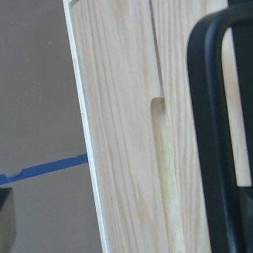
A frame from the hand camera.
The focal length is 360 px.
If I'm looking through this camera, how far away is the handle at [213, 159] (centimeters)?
Roughly 13.7 cm.
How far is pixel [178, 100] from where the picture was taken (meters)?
Roughly 0.205 m.
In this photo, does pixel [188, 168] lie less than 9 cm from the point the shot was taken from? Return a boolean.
False
